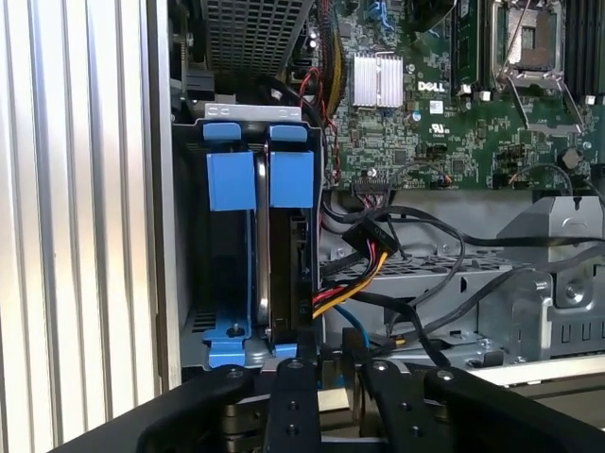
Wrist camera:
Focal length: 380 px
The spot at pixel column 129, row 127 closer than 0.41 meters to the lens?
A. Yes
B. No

A

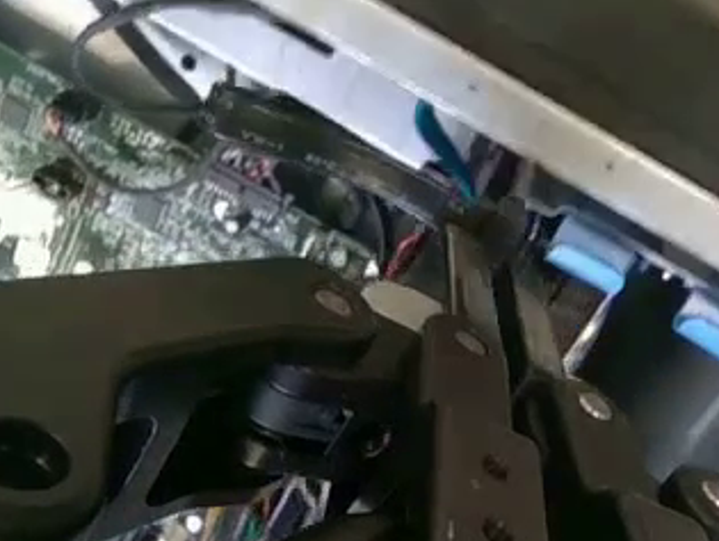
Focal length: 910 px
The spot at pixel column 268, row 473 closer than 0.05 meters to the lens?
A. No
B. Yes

A

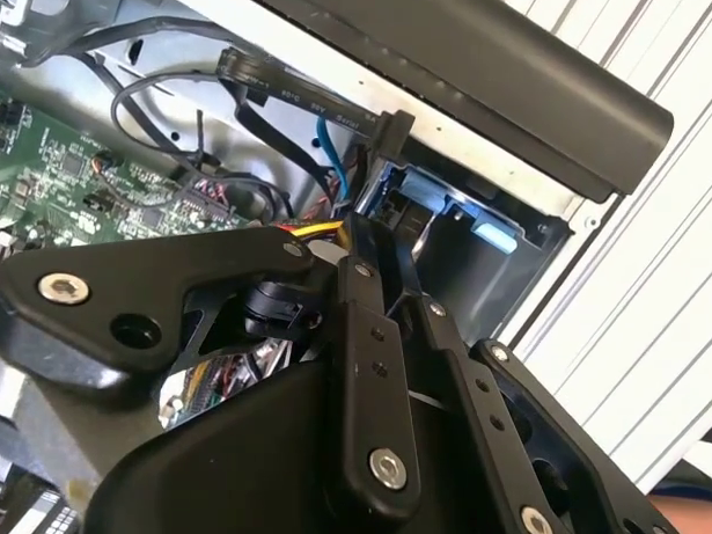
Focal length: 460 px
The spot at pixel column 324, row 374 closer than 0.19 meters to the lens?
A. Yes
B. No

A

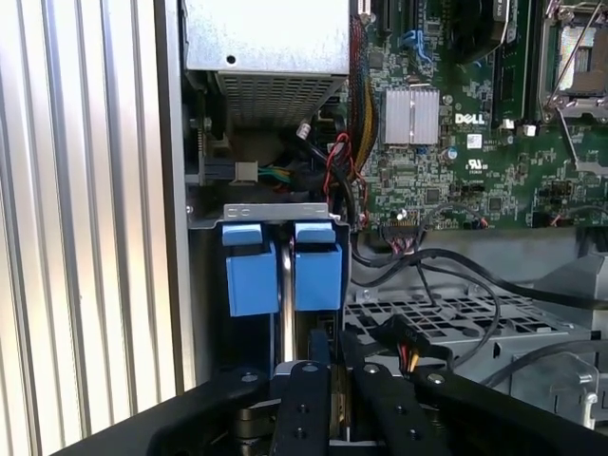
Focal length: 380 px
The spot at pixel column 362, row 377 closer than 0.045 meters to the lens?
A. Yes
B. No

B

